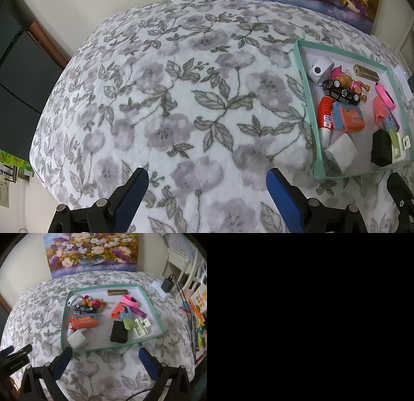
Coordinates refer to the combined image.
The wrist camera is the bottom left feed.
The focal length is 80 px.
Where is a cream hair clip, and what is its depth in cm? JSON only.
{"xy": [141, 328], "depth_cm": 18.5}
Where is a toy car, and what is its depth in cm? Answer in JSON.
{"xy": [85, 309], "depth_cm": 22.4}
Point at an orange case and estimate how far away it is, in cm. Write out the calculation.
Position in the image: (84, 321)
Edges: (70, 321), (97, 320)
Apparent size = √((97 − 70)² + (321 − 320)²) = 27 px
True size ≈ 7.2 cm
Depth = focal length × true size / apparent size = 80 × 7.2 / 27 = 21.3 cm
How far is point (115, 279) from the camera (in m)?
0.35
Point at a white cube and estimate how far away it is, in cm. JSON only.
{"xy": [77, 339], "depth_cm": 18.5}
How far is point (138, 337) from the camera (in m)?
0.20
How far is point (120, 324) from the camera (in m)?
0.20
